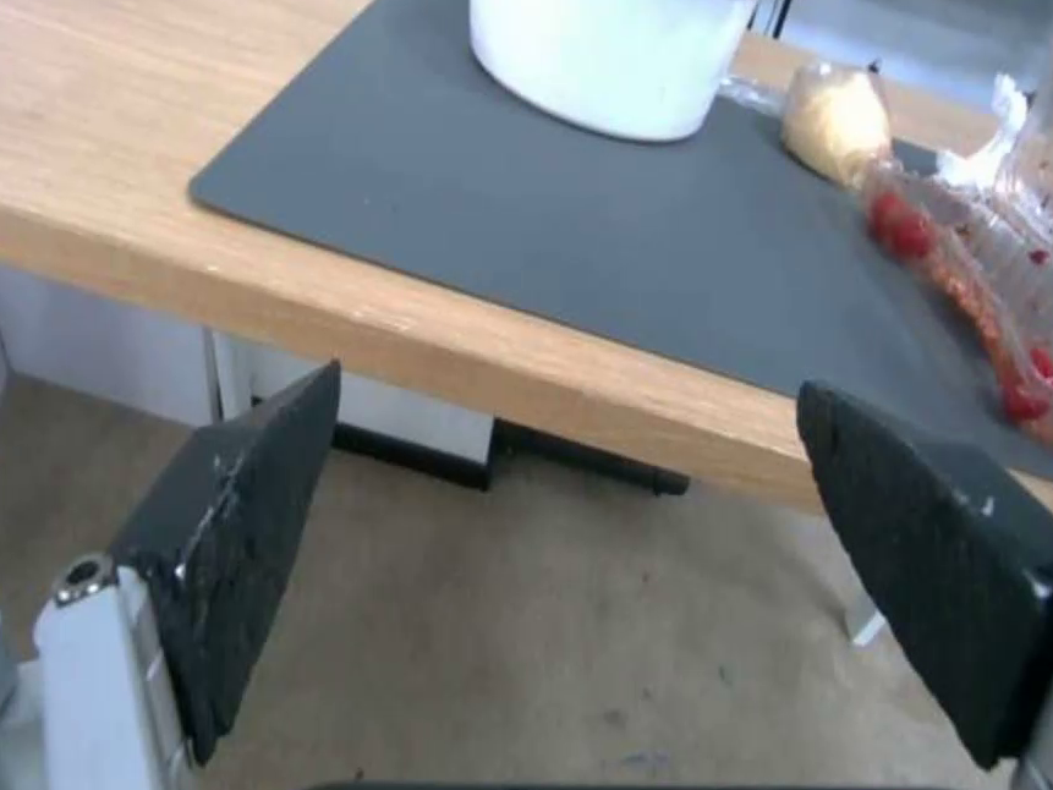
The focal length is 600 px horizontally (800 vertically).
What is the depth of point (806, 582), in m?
1.304
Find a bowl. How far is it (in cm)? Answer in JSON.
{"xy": [619, 43], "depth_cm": 37.8}
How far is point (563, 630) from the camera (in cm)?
110.4
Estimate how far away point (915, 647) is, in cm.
9.4
